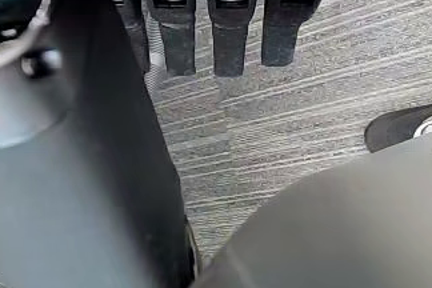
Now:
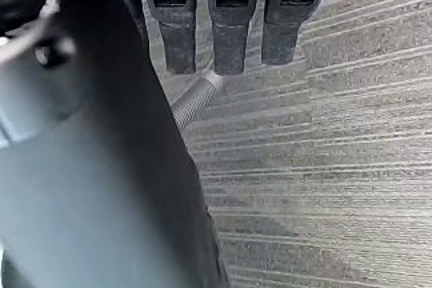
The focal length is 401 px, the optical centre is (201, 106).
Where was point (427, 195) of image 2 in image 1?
hidden
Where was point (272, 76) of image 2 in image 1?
[188, 107]
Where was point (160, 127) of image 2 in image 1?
on the gripper
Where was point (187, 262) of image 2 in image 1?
on the gripper
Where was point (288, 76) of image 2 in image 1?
[204, 107]
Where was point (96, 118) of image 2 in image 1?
on the gripper
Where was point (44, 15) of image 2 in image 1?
on the gripper
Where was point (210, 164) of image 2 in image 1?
hidden
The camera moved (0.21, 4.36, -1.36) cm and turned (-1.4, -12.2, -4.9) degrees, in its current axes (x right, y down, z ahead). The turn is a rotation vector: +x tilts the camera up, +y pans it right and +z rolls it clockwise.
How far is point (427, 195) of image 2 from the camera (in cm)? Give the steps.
Match in image 1: hidden, so can't triangulate
Depth ≈ 57.5 cm
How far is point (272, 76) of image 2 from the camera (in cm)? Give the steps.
Match in image 1: (188, 107)
Lens distortion: small
Without the rotation = (188, 107) rotated by (1.4, 12.2, 4.9) degrees = (274, 100)
Parallax in y = 100 − 76 = 24 px
Pixels from centre = 100 − 106 = -6 px
Depth = (focal length × move down − pixels from centre × move ahead) / parallax = (401 × 4.36 − (-6) × (-1.36)) / 24 = (1748.36 − 8.16) / 24 = 1740.2 / 24 = 72.5 cm
